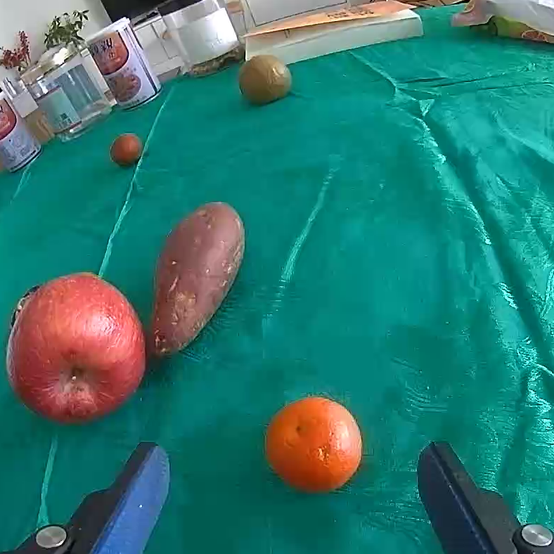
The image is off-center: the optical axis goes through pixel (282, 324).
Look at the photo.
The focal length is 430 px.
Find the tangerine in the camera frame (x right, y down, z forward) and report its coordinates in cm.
0.7, 3.5, 13.7
